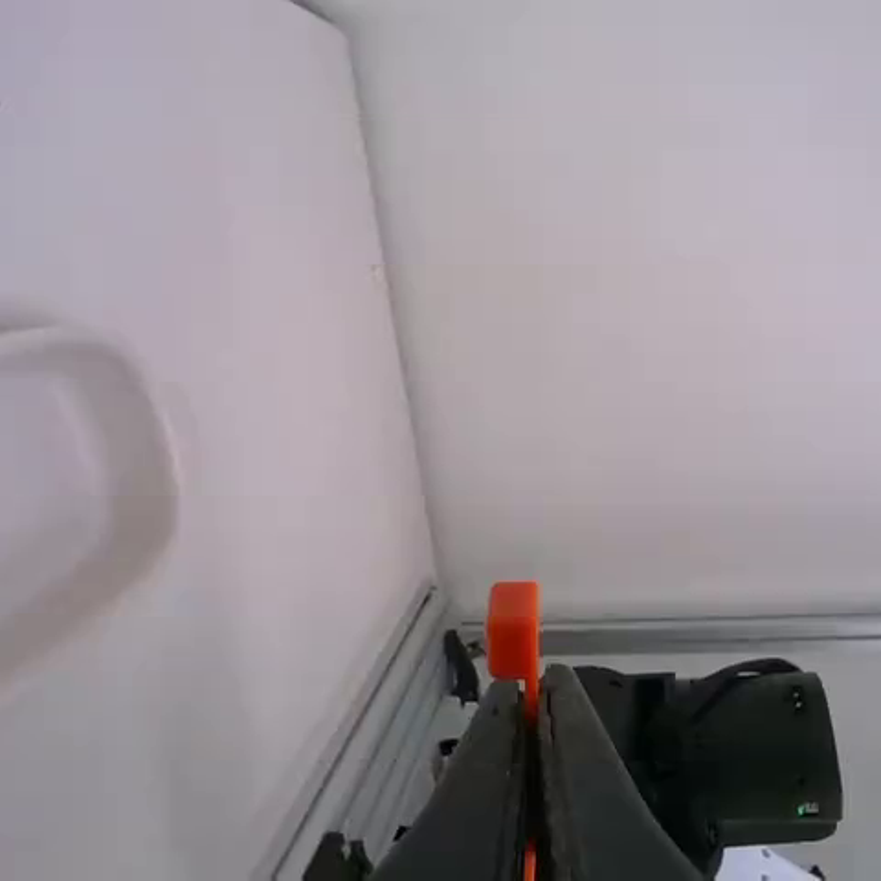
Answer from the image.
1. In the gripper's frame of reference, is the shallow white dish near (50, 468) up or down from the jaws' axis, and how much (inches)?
Shift 4.0 in down.
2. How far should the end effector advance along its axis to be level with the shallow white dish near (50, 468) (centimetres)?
26.1 cm ahead.
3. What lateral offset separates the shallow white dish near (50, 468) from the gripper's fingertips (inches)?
Something like 10.0 in left.
